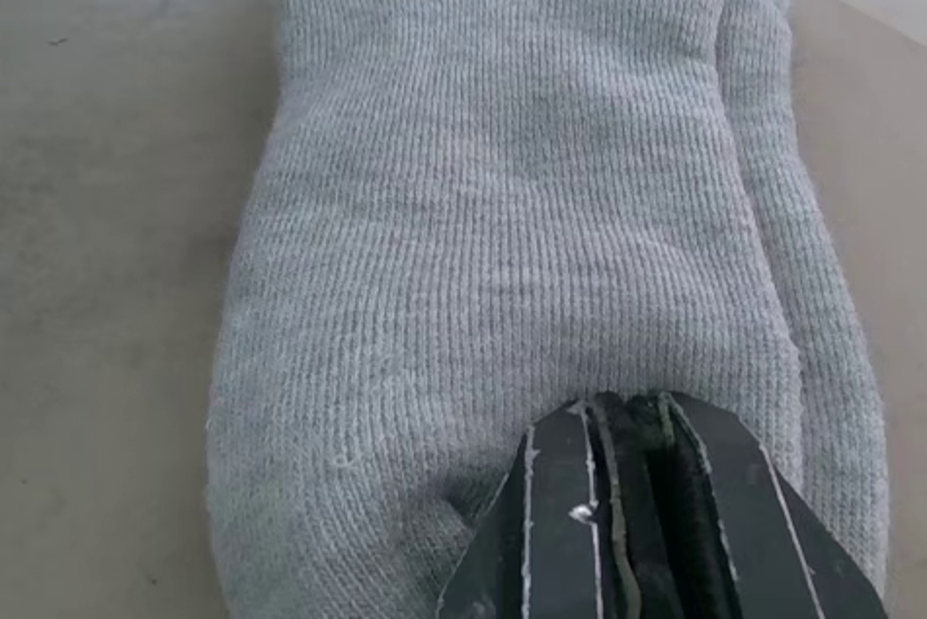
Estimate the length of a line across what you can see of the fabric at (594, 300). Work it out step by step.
True size ~ 9.2 cm
Opposite edges: (214, 380), (829, 251)
Size in the image = sqrt((829 - 214)**2 + (380 - 251)**2) = 628 px
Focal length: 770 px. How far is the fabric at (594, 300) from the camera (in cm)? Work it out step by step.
Depth = focal length * true size / size in the image = 770 * 9.2 / 628 = 11.3 cm
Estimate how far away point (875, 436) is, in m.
0.104
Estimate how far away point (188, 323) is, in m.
0.122
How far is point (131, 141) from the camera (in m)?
0.153
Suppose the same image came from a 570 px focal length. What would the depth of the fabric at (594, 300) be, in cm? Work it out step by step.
Depth = focal length * true size / size in the image = 570 * 9.2 / 628 = 8.4 cm
